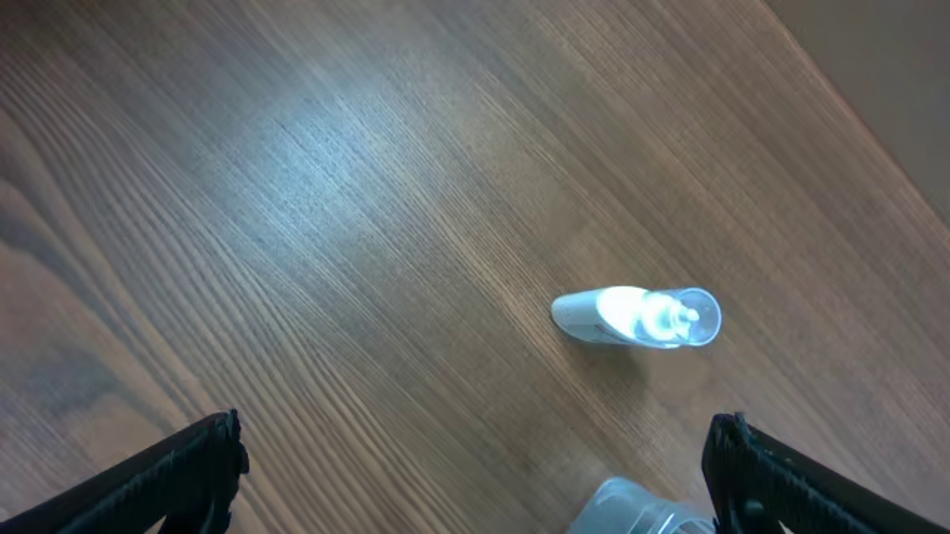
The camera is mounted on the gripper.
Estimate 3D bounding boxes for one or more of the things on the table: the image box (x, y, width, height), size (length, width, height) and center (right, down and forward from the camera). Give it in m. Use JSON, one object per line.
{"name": "white spray bottle", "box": [552, 286, 169, 63], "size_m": [0.055, 0.033, 0.131], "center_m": [0.093, 0.034, 0.317]}

